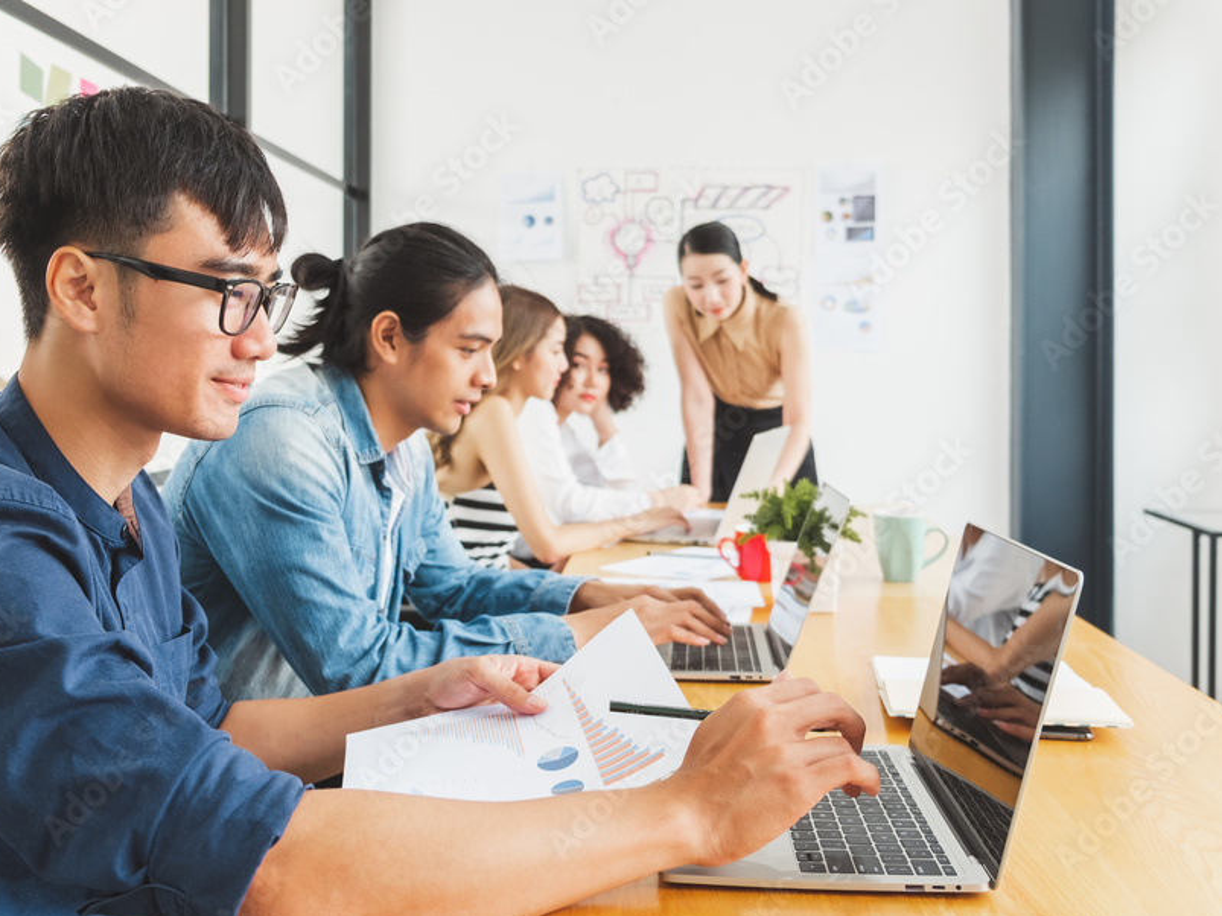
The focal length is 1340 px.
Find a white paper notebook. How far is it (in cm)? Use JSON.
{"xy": [1059, 703], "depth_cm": 102.9}
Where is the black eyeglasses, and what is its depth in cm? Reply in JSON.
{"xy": [230, 288], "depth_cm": 82.9}
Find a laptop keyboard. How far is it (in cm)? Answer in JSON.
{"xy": [869, 831], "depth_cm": 81.1}
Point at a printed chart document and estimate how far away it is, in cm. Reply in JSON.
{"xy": [542, 737], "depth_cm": 92.1}
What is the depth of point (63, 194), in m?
0.814
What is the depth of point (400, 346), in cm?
135.1
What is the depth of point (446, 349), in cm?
136.1
